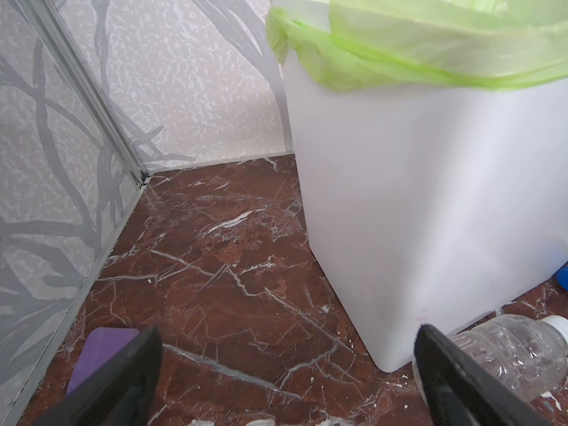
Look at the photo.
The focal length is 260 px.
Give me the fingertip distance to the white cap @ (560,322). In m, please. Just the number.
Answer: 0.329
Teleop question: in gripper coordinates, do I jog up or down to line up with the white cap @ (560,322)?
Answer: down
